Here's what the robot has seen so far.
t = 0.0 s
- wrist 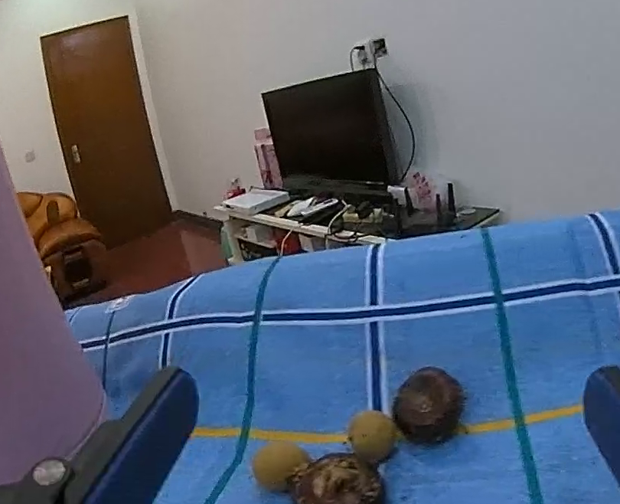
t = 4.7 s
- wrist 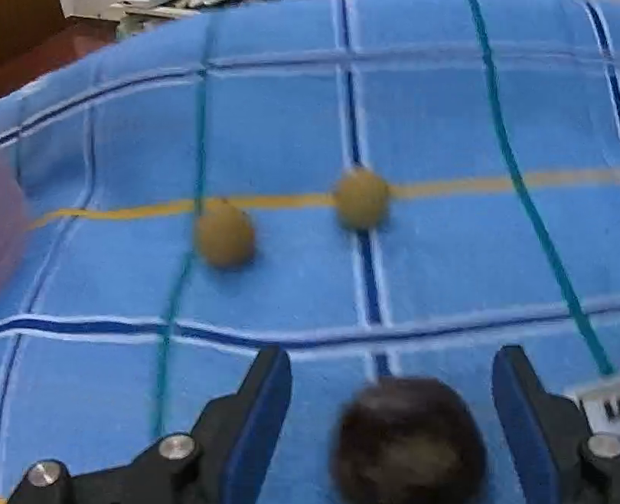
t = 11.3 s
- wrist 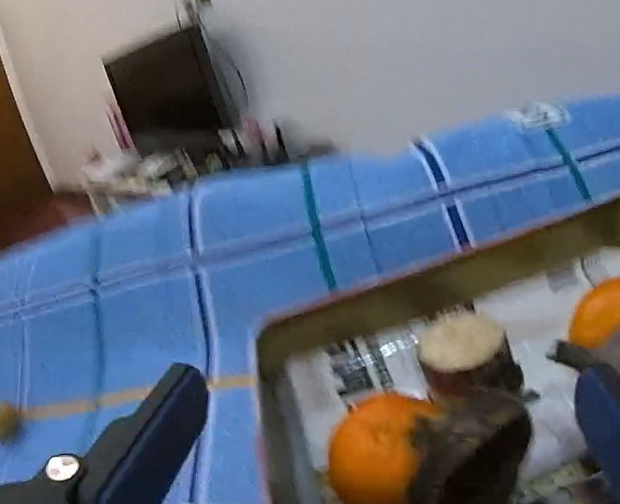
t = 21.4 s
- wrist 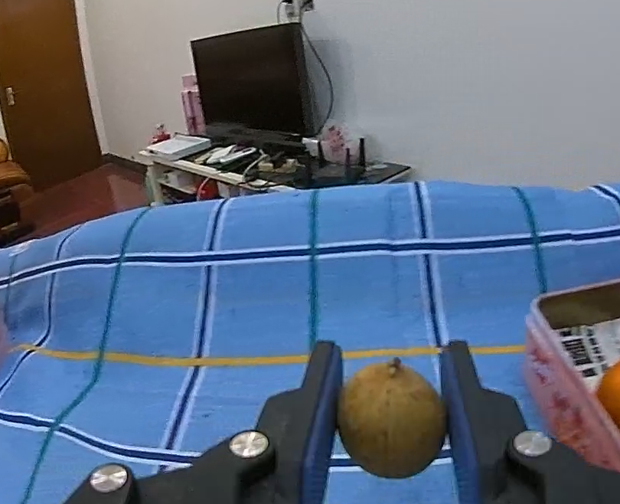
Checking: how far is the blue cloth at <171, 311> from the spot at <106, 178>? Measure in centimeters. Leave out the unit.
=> 395
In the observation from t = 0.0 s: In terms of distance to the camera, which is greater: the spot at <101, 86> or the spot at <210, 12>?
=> spot at <101, 86>
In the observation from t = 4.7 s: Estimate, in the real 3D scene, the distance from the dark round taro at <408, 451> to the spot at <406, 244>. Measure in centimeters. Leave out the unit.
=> 10
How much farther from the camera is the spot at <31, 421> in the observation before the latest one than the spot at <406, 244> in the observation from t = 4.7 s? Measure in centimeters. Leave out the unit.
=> 6
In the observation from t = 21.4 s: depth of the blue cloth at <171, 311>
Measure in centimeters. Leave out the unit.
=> 33
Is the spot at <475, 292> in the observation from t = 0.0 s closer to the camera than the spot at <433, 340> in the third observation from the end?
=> No.
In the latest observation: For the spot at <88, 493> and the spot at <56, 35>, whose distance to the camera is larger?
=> spot at <56, 35>
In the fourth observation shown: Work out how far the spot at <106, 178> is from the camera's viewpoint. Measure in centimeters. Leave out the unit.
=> 383
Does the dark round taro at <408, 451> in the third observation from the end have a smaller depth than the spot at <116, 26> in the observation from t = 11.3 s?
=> Yes.
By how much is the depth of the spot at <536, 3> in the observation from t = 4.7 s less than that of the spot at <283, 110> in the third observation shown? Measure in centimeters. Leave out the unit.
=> 140
